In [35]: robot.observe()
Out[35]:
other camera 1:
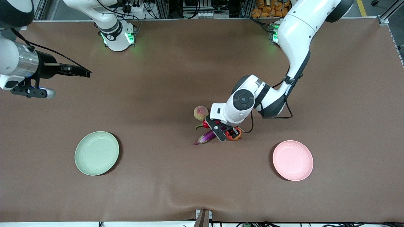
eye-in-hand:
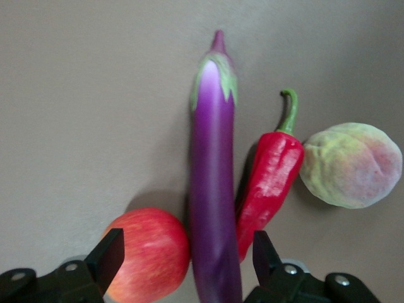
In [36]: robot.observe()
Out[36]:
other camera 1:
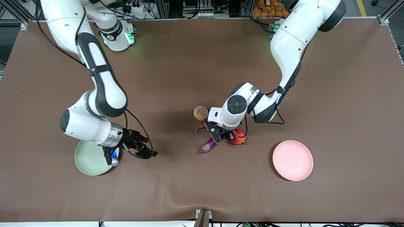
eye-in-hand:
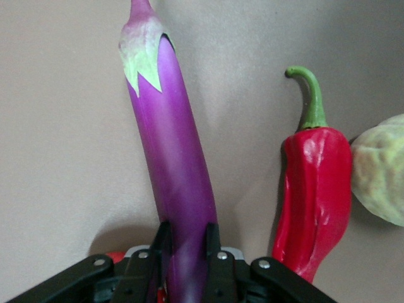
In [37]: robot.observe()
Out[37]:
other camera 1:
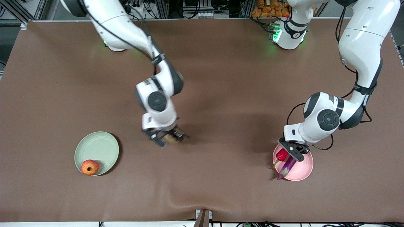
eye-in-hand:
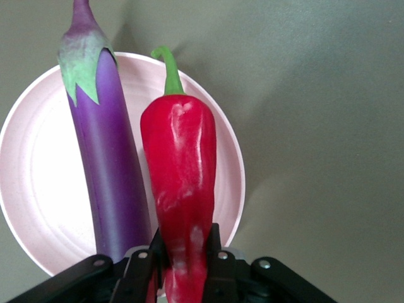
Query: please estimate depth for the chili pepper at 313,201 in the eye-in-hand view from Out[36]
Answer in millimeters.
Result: 149 mm
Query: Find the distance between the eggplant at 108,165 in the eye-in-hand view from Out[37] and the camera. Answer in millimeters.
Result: 157 mm
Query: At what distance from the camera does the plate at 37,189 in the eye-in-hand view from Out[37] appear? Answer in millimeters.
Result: 211 mm
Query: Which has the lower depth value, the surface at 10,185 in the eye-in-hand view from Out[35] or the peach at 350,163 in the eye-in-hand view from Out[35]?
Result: the peach at 350,163 in the eye-in-hand view from Out[35]
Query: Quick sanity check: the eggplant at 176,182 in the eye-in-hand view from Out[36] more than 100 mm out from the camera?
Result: yes
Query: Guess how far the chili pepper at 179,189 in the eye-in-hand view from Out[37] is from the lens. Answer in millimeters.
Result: 130 mm
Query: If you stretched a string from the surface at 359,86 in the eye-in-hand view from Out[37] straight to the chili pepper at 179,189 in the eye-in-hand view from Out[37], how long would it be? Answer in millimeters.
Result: 169 mm
